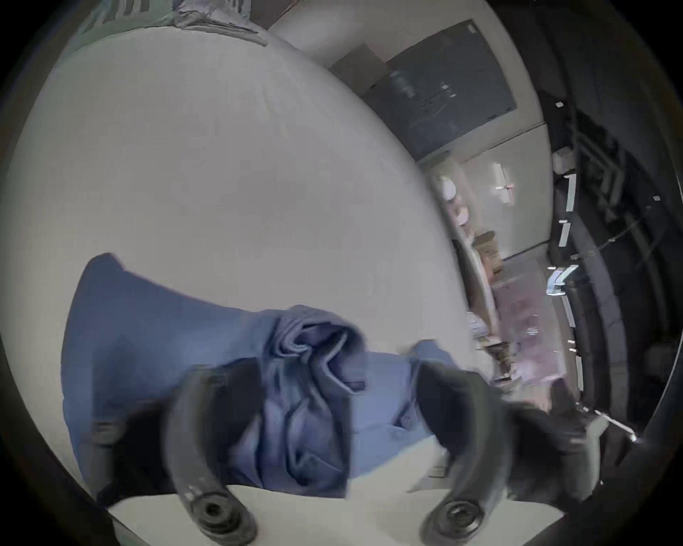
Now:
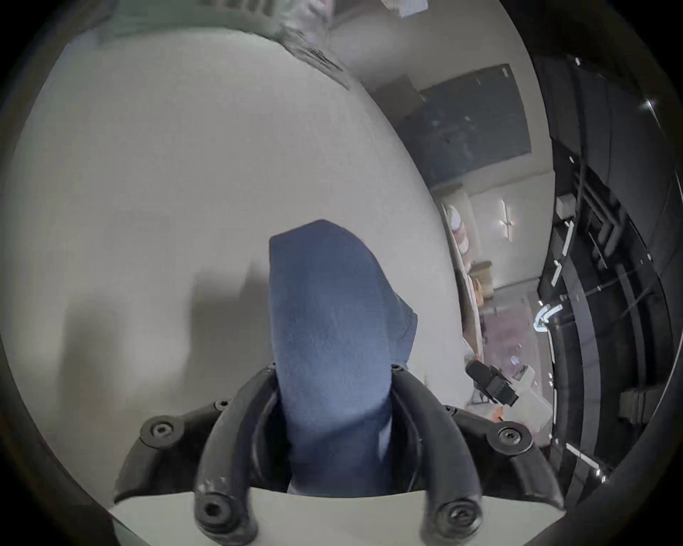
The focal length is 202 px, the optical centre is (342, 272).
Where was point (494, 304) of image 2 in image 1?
[505, 276]
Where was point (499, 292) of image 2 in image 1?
[508, 263]
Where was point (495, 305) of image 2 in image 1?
[505, 277]
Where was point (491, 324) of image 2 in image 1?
[503, 298]
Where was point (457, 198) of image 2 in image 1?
[448, 168]
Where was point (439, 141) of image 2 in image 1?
[416, 109]
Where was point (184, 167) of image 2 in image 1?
out of view
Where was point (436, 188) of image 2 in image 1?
[424, 160]
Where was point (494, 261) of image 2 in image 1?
[498, 230]
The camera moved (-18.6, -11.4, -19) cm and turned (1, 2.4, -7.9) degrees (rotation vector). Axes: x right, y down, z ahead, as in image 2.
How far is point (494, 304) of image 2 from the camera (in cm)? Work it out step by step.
Match in image 1: (505, 276)
Lens distortion: too large to triangulate
Depth by eye ~ 548.4 cm
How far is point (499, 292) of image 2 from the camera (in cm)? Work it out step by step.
Match in image 1: (508, 263)
Lens distortion: too large to triangulate
Depth by eye ~ 489.5 cm
